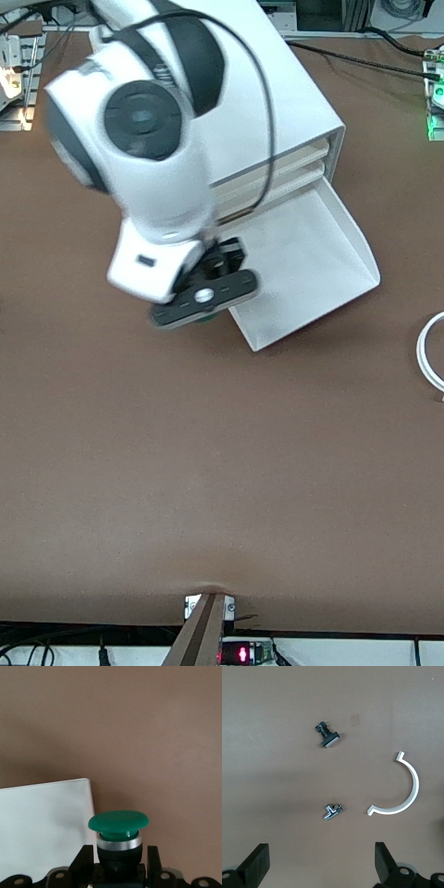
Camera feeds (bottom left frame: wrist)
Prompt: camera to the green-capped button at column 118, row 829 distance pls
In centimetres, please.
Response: around 13.4 cm

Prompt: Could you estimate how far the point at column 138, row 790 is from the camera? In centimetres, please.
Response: around 44.7 cm

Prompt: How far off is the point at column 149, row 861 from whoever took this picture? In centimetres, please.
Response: around 13.2 cm

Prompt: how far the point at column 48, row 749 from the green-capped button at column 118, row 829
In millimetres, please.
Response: around 376 mm

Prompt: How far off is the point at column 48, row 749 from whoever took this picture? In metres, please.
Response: around 0.474 m

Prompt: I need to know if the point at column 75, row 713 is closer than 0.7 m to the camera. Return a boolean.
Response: true

